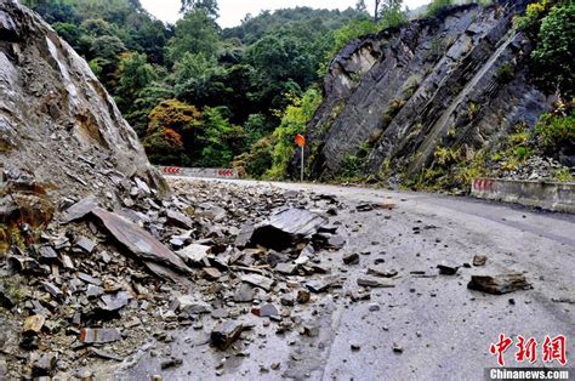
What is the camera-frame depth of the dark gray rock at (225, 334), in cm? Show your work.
Edges: (212, 346), (241, 322)
Physical size across the view ~ 32.0 cm
Size in the image = sqrt((241 - 212)**2 + (346 - 322)**2) = 38 px
Focal length ~ 370 px
Depth = focal length * physical size / size in the image = 370 * 32.0 / 38 = 311.6 cm
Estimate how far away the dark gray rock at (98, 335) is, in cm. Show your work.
Edges: (80, 336), (120, 335)
Physical size across the view ~ 34.5 cm
Size in the image = sqrt((120 - 80)**2 + (336 - 335)**2) = 40 px
Depth = focal length * physical size / size in the image = 370 * 34.5 / 40 = 319.1 cm
